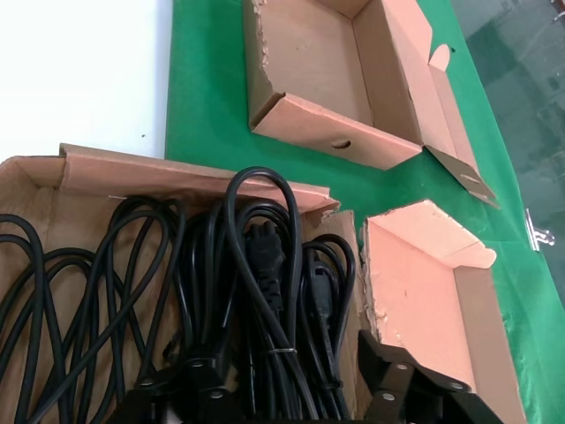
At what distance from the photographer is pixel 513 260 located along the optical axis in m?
0.466

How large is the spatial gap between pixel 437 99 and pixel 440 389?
51.7 cm

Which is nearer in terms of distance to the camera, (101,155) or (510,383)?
(101,155)

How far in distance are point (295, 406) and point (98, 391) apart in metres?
0.103

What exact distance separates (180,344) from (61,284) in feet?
0.240

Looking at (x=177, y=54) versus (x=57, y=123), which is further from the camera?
(x=177, y=54)

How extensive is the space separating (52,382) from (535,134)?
341.4cm

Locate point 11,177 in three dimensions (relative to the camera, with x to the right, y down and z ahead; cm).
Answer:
(-13.4, -1.8, 16.8)

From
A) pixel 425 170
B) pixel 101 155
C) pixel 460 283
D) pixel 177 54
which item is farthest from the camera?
pixel 425 170

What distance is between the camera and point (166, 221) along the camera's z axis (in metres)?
0.219

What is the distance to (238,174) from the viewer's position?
211 millimetres

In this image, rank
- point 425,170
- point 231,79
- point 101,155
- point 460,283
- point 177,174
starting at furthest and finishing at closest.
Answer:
point 425,170 > point 460,283 > point 231,79 > point 177,174 > point 101,155

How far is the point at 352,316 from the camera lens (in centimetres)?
25.4

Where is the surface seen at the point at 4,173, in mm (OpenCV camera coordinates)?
(-133, -19, 162)

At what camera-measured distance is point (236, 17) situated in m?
0.354

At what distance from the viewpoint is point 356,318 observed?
253 mm

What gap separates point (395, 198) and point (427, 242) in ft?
0.212

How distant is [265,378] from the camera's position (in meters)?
0.184

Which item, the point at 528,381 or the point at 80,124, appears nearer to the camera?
the point at 80,124

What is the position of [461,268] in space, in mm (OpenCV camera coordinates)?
(199, 61, 387)

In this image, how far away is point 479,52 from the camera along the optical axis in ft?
9.387

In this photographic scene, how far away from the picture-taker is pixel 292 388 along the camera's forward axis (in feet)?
0.580

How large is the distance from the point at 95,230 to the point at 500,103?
3.149m
